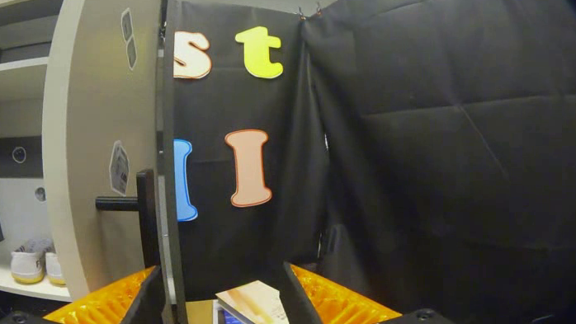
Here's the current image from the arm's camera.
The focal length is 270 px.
Estimate depth: pixel column 187, row 36. No need to be exact. Reply in plain English.
It's roughly 0.82 m from the lens.
For this image, determine the depth of pixel column 357, row 210. No need to be exact. Reply in plain English.
Roughly 0.88 m from the viewpoint.
Tell me how far into the scene pixel column 255, row 102 sits, measured from the camera. No need to be exact. Reply in plain English.
Maybe 0.96 m.
From where this photo was taken, how far away is pixel column 378, row 242? No need to be exact. Reply in plain English.
It's 0.78 m away.
